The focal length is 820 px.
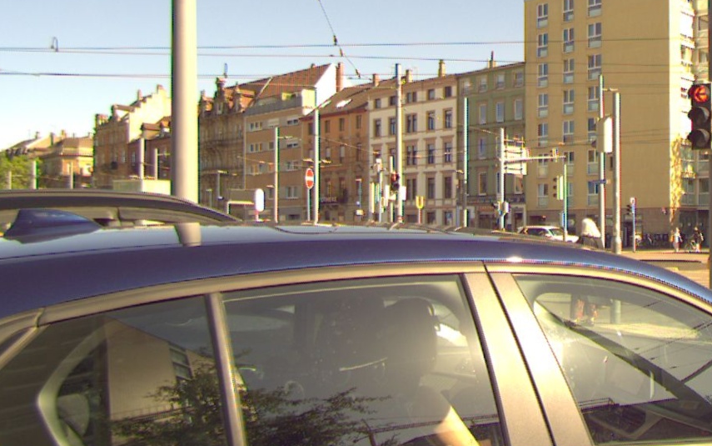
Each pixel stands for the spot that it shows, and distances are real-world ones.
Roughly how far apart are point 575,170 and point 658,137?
8.85 metres

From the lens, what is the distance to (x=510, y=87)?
77638 millimetres

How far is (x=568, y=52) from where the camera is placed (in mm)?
72597

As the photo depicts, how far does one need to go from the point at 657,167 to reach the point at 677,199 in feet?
10.9

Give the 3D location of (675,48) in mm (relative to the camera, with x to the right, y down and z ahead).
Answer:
(26877, -14107, 65526)

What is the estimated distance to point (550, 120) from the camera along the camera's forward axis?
73.7m

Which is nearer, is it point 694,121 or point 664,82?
point 694,121

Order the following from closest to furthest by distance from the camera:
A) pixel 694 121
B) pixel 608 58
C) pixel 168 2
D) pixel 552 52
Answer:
pixel 168 2, pixel 694 121, pixel 608 58, pixel 552 52

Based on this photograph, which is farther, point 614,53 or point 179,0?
point 614,53

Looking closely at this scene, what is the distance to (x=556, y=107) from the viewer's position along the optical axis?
73.2 meters

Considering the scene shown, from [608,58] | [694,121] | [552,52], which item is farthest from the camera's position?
[552,52]

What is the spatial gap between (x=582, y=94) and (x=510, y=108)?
343 inches

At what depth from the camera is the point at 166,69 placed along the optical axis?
897 cm

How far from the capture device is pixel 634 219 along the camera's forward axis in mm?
66611

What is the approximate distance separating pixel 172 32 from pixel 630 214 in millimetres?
63428

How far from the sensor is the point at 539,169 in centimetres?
7486

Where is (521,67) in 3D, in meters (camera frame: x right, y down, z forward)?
(15.82, -14.19, 76.48)

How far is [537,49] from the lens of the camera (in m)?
74.9

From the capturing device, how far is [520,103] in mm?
76630

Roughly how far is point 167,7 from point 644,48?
63734 mm

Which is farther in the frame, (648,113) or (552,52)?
(552,52)

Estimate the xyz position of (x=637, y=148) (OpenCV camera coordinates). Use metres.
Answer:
(23.75, -6.03, 66.42)

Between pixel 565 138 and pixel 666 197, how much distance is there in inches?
454
